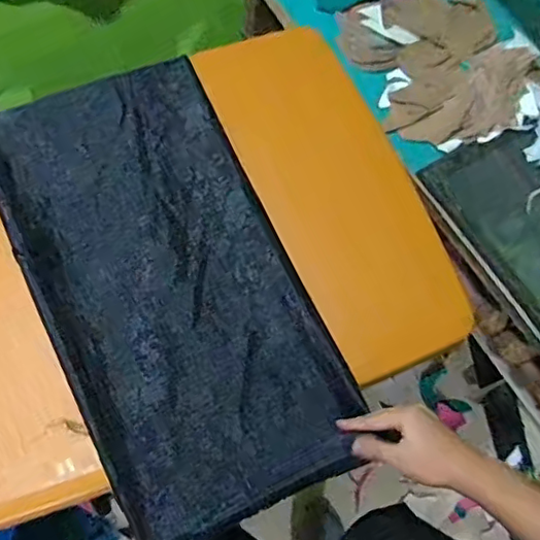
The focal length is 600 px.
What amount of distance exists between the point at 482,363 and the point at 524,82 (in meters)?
0.679

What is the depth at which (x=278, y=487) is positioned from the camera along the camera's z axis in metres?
0.605

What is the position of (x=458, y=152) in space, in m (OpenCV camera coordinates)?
(0.260, -0.161, 0.889)

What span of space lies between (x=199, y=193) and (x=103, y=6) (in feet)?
2.050

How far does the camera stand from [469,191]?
2.836 feet

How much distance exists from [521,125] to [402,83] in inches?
6.92

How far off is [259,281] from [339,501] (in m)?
0.806

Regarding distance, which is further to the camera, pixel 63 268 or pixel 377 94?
pixel 377 94

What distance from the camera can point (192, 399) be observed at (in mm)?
628

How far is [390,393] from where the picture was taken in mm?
1378

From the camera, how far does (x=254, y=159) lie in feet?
2.679

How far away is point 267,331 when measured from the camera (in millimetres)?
652

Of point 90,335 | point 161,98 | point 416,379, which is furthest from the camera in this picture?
point 416,379

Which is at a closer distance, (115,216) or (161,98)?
(115,216)

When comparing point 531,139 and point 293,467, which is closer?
point 293,467

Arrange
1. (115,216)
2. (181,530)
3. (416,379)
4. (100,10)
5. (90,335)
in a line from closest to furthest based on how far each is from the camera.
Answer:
(181,530), (90,335), (115,216), (100,10), (416,379)

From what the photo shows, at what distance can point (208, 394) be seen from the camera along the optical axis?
2.072ft

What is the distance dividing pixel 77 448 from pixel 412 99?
66.8 centimetres

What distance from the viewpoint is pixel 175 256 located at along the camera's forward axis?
69.4 centimetres

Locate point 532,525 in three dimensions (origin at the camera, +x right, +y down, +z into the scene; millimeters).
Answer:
(210, 207, 488)

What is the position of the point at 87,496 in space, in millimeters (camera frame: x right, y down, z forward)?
(-212, 262, 658)

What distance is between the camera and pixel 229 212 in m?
0.711

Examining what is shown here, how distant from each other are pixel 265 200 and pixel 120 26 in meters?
0.631
